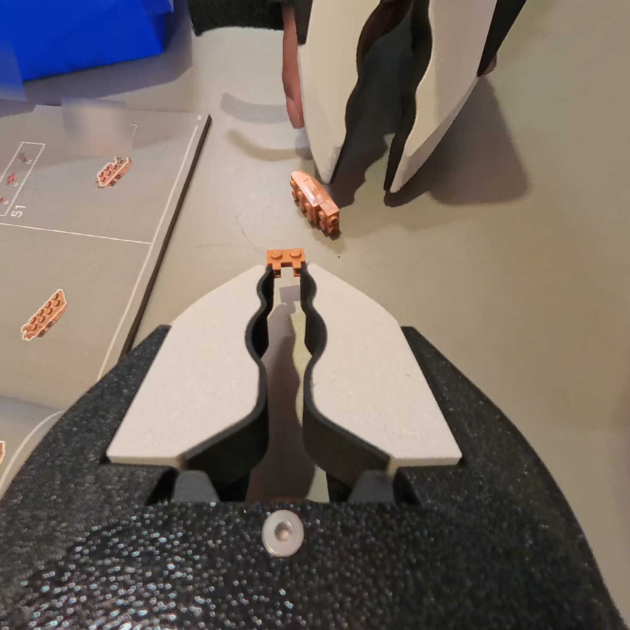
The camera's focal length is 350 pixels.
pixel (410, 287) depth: 17 centimeters
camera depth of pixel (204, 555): 5 centimeters
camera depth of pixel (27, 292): 17 centimeters
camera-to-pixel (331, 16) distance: 13 centimeters
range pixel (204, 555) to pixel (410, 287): 14 centimeters
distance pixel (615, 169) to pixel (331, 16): 16 centimeters
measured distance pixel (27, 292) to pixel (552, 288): 26 centimeters
